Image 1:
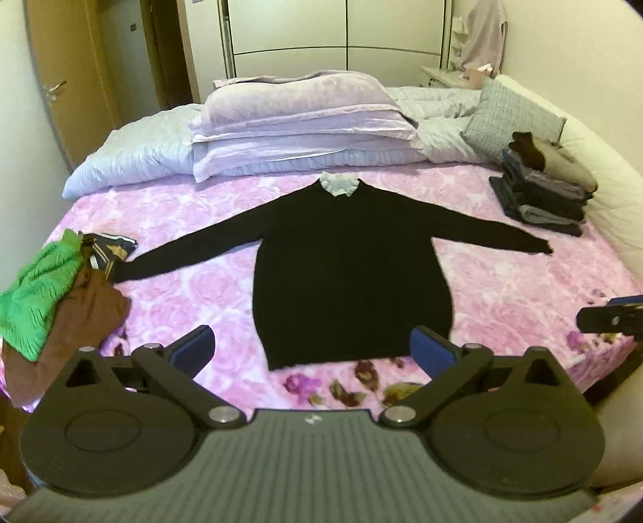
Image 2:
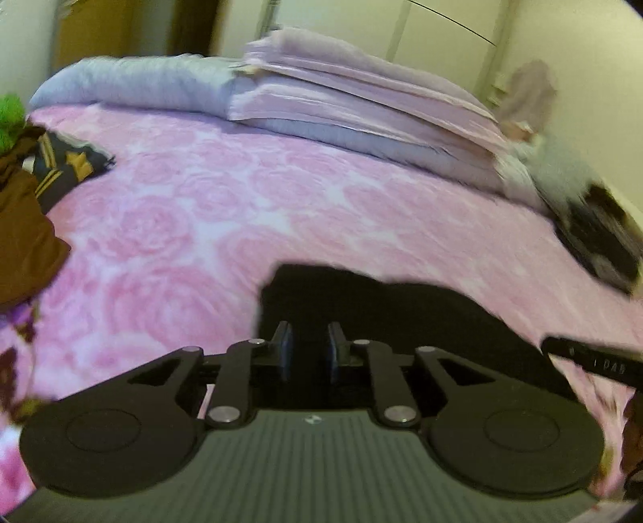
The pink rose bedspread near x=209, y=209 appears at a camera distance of 35.0 cm.
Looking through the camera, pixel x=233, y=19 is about 158.4 cm away.
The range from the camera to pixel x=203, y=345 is 20.1 cm.
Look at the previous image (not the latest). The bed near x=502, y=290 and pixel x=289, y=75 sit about 215.3 cm from each other.
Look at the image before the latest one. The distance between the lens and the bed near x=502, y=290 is 61.0 cm.
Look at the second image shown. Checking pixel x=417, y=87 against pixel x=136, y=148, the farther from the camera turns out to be pixel x=417, y=87.
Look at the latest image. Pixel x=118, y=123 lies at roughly 52.7 cm from the camera.
